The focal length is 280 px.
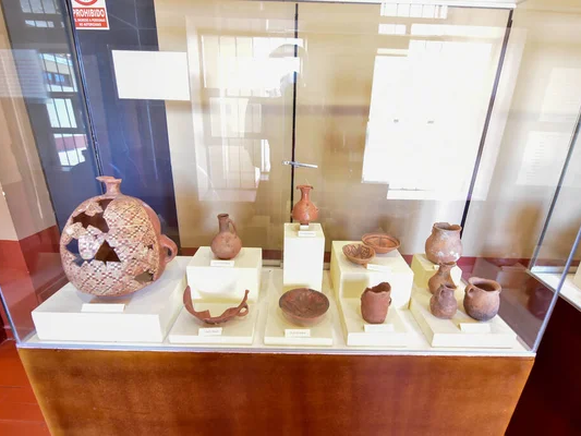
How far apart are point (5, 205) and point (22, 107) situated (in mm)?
511

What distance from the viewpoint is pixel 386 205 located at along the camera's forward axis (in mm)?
1395

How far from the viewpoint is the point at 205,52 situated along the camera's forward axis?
117 centimetres

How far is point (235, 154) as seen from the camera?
1.30 metres

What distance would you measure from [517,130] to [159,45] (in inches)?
62.0

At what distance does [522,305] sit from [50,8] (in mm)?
2212

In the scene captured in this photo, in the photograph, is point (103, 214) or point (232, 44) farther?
point (232, 44)

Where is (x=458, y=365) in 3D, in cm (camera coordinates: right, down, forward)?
(53, 47, 89)

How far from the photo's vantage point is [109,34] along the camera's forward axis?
114cm

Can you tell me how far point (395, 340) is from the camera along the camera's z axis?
0.90 m

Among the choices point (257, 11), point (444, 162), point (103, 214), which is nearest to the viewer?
point (103, 214)

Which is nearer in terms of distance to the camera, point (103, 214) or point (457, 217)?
point (103, 214)

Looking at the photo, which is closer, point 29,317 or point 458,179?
point 29,317

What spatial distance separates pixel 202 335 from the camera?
35.4 inches

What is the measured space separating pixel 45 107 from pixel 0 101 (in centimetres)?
22

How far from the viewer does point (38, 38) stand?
1.21 meters

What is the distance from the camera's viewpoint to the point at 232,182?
1.34 metres

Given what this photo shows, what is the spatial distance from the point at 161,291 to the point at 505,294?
4.22 ft

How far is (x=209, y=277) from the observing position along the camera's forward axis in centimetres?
105

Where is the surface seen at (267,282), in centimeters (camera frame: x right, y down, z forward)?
(-10, 28, 123)

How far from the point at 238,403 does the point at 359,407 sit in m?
0.40

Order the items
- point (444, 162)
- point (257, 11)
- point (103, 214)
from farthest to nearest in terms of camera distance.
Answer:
point (444, 162)
point (257, 11)
point (103, 214)

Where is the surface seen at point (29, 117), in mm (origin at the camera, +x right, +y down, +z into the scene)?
(-1201, -465, 1332)
